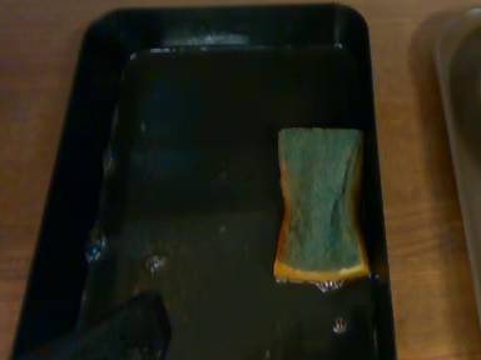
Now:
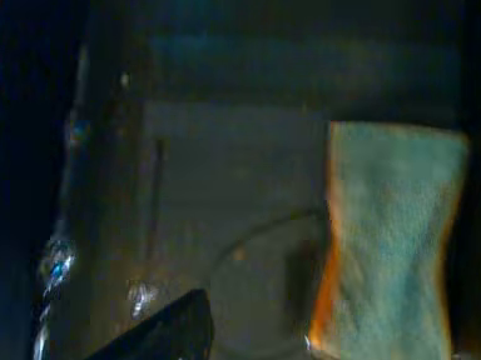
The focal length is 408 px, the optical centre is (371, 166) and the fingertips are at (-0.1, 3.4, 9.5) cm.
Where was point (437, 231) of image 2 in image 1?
[348, 185]
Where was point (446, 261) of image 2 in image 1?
[357, 206]
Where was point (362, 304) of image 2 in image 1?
[304, 233]
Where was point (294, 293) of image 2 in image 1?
[265, 251]
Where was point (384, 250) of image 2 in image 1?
[315, 198]
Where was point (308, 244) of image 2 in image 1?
[271, 217]
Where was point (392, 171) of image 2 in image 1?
[316, 152]
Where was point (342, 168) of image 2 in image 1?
[285, 154]
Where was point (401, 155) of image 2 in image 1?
[320, 141]
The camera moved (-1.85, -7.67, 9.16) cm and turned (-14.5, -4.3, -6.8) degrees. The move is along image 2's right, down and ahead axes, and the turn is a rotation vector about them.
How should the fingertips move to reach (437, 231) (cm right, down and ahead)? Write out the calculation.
In image 1: (348, 185)
Lens distortion: small
Corrected for the turn = (348, 185) rotated by (14.5, 4.3, 6.8) degrees = (383, 80)
Shift in y = 80 - 231 = -151 px
Pixels from centre = 80 - 166 = -86 px
Depth = (focal length * move down - pixels from centre * move ahead) / shift = (408 * (-7.67) - (-86) * 9.16) / (-151) = (-3129.36 - (-787.76)) / (-151) = -2341.6 / (-151) = 15.5 cm
Right of the camera = (x - centre x) * depth / focal length = (437 - 371) * 15.5 / 408 = 2.5 cm
Down from the camera = (y - centre y) * depth / focal length = (231 - 166) * 15.5 / 408 = 2.5 cm
From the fingertips = (right, down, depth) - fingertips = (2.5, 2.5, 15.5) - (-0.1, 3.4, 9.5) = (2.6, -0.9, 6.0) cm
Between the fingers? no
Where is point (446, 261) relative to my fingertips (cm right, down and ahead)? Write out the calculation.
In image 1: (357, 206)
Lens distortion: small
Corrected for the turn = (357, 206) rotated by (14.5, 4.3, 6.8) degrees = (389, 102)
Shift in y = 102 - 261 = -159 px
Pixels from centre = 102 - 166 = -64 px
Depth = (focal length * move down - pixels from centre * move ahead) / shift = (408 * (-7.67) - (-64) * 9.16) / (-159) = (-3129.36 - (-586.24)) / (-159) = -2543.12 / (-159) = 16.0 cm
Right of the camera = (x - centre x) * depth / focal length = (446 - 371) * 16.0 / 408 = 2.9 cm
Down from the camera = (y - centre y) * depth / focal length = (261 - 166) * 16.0 / 408 = 3.7 cm
From the fingertips = (right, down, depth) - fingertips = (2.9, 3.7, 16.0) - (-0.1, 3.4, 9.5) = (3.0, 0.3, 6.5) cm
Between the fingers? no
